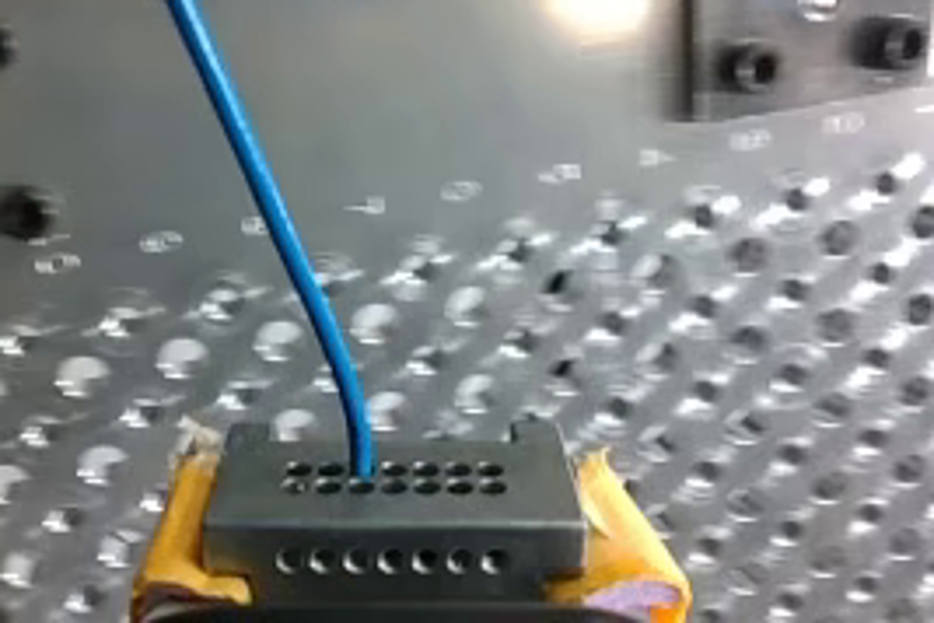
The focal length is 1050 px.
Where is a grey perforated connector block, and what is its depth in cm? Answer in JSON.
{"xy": [456, 530], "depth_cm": 11.2}
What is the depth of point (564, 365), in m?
0.227
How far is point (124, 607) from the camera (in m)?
0.230
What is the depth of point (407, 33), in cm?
19.8
